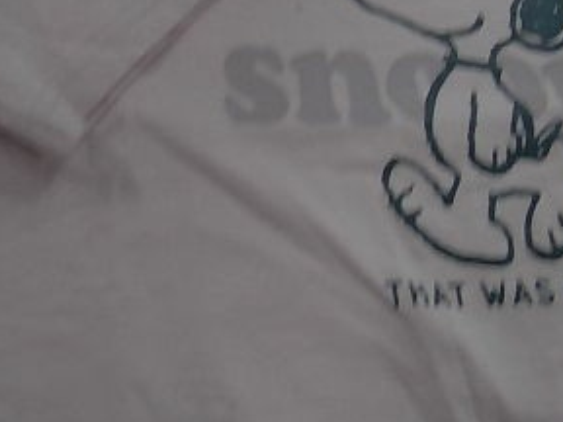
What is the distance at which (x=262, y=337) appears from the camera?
326 millimetres

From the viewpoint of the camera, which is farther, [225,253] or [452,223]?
[452,223]

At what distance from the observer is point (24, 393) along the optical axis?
0.970ft

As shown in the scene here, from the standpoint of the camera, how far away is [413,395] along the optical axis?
0.34 m

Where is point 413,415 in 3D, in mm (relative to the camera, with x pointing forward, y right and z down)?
(333, 47, 74)

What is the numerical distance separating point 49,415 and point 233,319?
72 millimetres

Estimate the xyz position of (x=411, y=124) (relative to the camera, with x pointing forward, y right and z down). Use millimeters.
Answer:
(368, 51, -35)

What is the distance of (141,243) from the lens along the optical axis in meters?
0.32

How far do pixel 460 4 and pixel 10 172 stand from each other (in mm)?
200

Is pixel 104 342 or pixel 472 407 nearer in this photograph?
pixel 104 342

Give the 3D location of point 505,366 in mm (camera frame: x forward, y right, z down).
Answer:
(348, 84, 58)

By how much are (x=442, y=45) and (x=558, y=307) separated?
4.53 inches

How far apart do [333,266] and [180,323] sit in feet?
0.20

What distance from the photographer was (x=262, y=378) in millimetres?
321

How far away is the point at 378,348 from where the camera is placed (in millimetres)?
336

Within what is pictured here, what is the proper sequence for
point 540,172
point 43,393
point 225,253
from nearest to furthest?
point 43,393
point 225,253
point 540,172

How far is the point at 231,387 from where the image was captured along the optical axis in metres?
0.32

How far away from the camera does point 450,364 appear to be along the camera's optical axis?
34.2 centimetres

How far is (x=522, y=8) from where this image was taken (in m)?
0.40

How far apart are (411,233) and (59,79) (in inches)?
5.72

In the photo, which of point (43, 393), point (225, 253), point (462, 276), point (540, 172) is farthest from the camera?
point (540, 172)

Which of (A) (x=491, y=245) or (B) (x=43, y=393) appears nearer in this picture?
(B) (x=43, y=393)

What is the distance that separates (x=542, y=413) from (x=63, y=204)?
0.19 m
